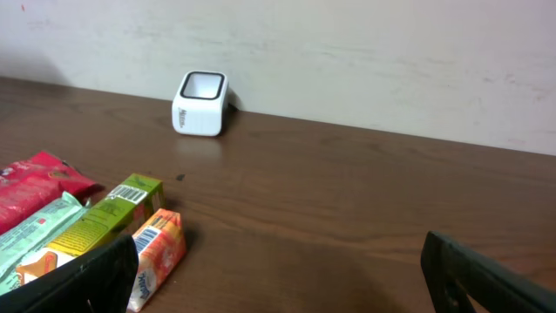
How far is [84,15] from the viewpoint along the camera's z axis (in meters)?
0.583

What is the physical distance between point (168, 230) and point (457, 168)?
1.546 ft

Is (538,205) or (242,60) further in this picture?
(242,60)

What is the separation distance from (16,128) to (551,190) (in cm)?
89.3

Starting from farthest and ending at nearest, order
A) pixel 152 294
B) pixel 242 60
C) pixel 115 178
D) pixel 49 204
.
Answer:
pixel 242 60
pixel 115 178
pixel 49 204
pixel 152 294

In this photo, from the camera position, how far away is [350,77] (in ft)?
1.811

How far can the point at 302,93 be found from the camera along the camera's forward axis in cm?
58.4

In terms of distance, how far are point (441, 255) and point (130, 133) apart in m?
0.518

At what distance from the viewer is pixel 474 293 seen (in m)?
0.073

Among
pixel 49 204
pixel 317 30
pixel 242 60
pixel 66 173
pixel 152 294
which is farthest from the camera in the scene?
pixel 242 60

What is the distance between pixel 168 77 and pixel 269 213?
42.9 centimetres

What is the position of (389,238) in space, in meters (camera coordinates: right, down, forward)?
(0.130, 0.096, 0.330)

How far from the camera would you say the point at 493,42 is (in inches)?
19.01

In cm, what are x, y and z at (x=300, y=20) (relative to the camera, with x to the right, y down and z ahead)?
(4.1, -25.0, 51.8)

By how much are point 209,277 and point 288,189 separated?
6.53 inches

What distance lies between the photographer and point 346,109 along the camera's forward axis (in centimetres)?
58.5

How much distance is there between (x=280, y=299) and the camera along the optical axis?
25.5 centimetres

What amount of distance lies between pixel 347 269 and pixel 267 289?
84 mm

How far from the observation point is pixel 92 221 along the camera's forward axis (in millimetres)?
240

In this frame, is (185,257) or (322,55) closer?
(185,257)

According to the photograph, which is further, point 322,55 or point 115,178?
point 322,55

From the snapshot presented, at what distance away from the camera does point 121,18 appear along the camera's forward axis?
573 mm

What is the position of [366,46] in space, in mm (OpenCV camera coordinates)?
(163, -202, 520)
